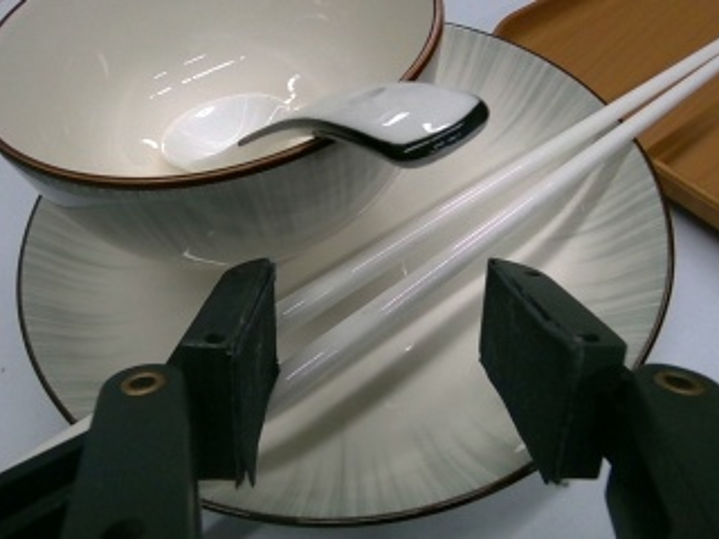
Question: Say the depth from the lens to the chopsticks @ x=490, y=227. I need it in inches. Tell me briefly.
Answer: Close to 6.2 inches.

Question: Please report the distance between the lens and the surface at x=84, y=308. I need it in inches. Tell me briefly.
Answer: About 5.4 inches.

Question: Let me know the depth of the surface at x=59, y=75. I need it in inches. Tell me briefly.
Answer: Roughly 5.1 inches from the viewpoint.

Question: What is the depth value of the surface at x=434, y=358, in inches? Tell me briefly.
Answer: Somewhere near 5.3 inches.

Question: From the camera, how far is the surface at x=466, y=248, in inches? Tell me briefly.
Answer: Roughly 6.0 inches from the viewpoint.

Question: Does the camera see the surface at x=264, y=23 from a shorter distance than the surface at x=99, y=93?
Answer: nope

